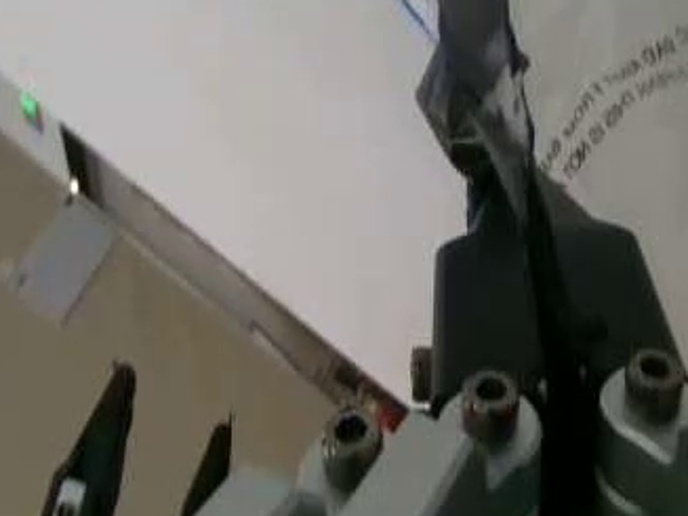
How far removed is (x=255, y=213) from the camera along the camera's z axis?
0.908 m

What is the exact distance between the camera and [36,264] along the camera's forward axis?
2.360 m

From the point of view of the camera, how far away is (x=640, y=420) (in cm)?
8.8

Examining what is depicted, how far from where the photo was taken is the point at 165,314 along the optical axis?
2.399m

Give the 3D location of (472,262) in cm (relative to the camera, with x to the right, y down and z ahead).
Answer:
(2.3, 0.0, 12.2)

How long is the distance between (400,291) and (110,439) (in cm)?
57.4

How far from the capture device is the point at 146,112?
0.907 metres

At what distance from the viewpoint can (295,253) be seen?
910 millimetres

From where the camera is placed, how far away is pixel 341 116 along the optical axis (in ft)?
2.304

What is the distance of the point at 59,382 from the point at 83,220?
1.368ft

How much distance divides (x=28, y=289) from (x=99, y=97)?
1.549 metres

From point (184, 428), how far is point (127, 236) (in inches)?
21.01

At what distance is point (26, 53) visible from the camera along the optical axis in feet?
3.242

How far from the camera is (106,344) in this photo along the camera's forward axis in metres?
2.339

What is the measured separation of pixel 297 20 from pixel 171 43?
0.646 ft

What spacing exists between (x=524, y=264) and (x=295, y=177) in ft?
2.302

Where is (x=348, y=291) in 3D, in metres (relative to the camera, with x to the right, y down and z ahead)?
(0.008, 0.031, 0.894)

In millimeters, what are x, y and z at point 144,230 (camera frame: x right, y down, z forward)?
(-691, -79, 2539)
